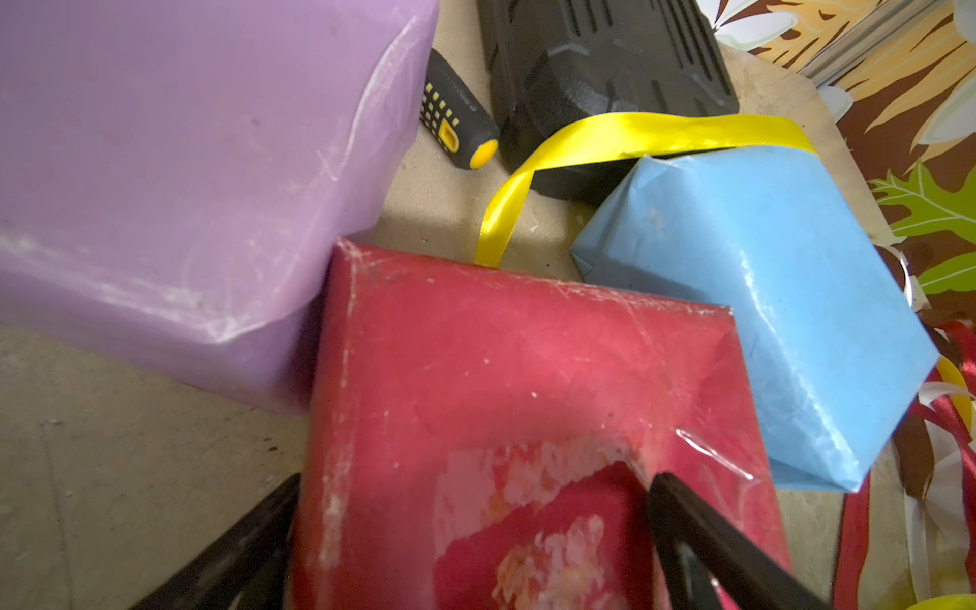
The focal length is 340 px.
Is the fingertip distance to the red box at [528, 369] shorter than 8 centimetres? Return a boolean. True
